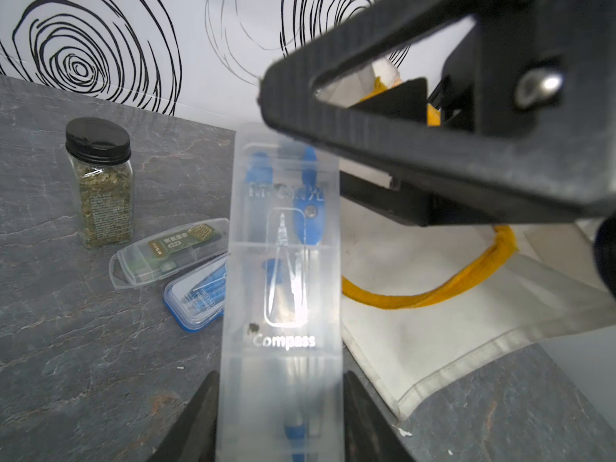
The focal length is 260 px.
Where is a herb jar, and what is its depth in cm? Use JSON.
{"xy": [97, 141], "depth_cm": 19.3}
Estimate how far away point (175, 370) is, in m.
0.212
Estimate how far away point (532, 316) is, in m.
0.212
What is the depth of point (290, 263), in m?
0.090
